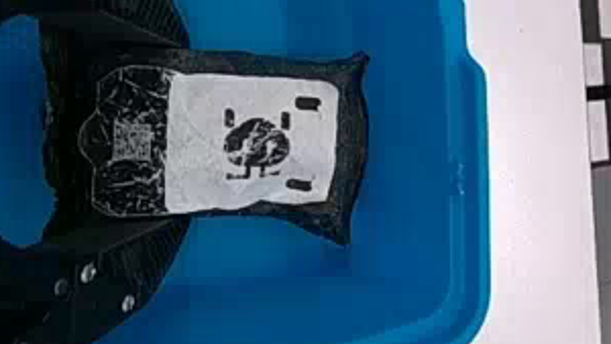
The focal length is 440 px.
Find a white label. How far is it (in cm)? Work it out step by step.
Location: (251, 133)
Edges: (168, 142), (335, 150)
Size in the image = sqrt((335 - 168)^2 + (150 - 142)^2) = 167 px
True size ≈ 7.1 cm
Distance from the camera = focal length * true size / size in the image = 440 * 7.1 / 167 = 18.7 cm
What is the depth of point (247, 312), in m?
0.185
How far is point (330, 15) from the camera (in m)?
0.232
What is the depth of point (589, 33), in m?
1.510
